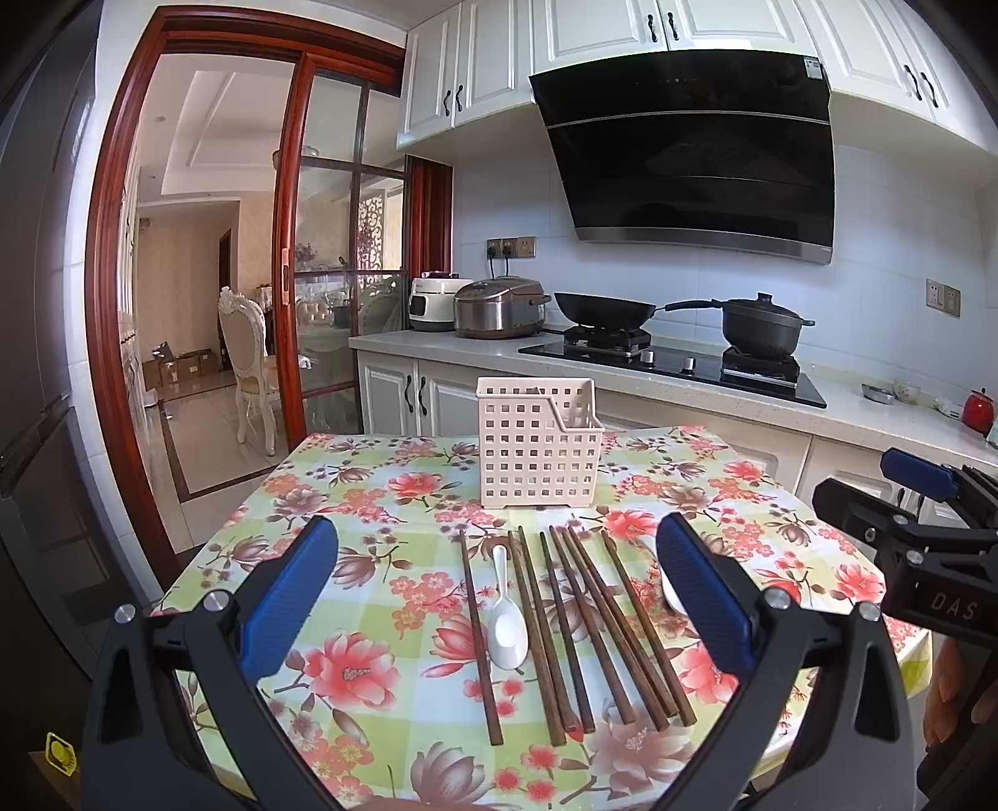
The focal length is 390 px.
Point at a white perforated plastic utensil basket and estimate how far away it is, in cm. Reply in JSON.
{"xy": [538, 426], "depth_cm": 43.4}
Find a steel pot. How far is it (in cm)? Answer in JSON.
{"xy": [760, 327], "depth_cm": 75.4}
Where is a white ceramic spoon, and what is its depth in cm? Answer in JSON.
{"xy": [507, 629], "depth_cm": 26.7}
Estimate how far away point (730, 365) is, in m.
0.833
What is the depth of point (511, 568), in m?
0.365
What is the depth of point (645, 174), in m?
0.963
